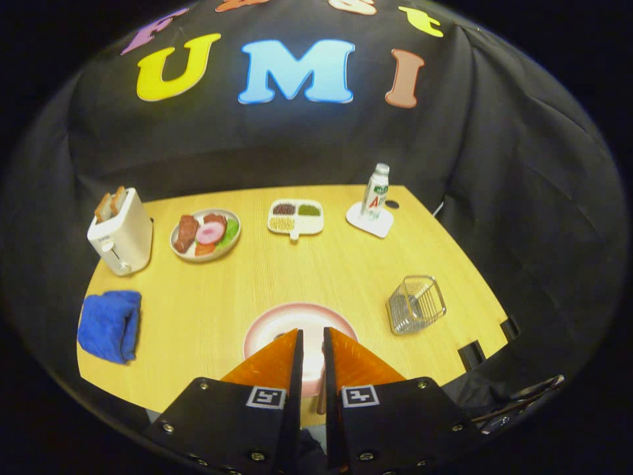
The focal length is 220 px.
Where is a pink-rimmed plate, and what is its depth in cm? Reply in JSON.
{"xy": [306, 315], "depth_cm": 39.5}
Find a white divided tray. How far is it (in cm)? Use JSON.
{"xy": [294, 225], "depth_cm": 61.7}
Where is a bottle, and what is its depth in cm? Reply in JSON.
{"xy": [379, 180], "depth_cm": 55.5}
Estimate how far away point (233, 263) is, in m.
0.498
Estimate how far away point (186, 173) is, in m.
0.616
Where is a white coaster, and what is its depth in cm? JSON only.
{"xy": [376, 226], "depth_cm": 65.6}
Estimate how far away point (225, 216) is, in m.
0.606
